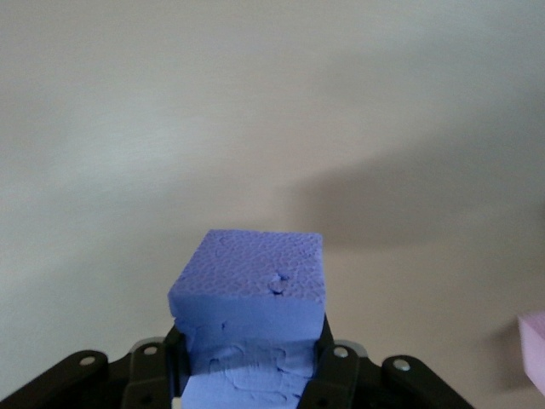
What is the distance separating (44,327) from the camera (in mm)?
319

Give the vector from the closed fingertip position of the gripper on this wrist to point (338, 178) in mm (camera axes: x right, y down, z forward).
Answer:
(59, -85, 91)

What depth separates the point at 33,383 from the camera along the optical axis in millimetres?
96

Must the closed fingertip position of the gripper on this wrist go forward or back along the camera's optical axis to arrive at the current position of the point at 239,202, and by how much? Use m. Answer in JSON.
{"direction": "forward", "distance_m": 0.102}

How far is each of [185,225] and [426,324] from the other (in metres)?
0.226

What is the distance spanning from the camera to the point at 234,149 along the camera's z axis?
0.833 ft

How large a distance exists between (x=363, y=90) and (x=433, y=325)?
0.208 m

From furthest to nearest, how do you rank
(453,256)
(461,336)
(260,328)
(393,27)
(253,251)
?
(461,336)
(453,256)
(393,27)
(253,251)
(260,328)

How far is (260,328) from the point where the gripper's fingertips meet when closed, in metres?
0.043

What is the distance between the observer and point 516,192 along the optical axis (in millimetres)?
248

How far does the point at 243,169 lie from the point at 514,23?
208 mm

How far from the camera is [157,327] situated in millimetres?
310

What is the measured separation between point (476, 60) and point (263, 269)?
0.210 m

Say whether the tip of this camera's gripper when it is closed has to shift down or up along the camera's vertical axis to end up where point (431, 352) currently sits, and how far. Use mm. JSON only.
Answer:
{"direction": "down", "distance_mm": 68}

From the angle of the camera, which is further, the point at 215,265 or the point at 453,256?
the point at 453,256

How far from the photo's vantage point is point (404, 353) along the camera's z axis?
0.980ft

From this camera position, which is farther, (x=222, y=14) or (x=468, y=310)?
(x=468, y=310)

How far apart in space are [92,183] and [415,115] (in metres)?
0.258

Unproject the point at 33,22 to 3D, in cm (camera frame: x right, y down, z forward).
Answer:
(-17.4, -13.4, 23.7)

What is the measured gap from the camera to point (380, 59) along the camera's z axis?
0.228m

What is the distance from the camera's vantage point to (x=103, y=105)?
0.251 metres

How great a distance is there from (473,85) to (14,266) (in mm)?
408

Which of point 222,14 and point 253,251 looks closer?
point 253,251

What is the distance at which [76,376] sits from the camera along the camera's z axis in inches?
3.88

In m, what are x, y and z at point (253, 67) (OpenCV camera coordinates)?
(-0.016, -0.100, 0.235)

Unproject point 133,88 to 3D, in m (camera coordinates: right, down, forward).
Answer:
(-0.106, -0.090, 0.246)

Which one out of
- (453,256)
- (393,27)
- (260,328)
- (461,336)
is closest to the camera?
(260,328)
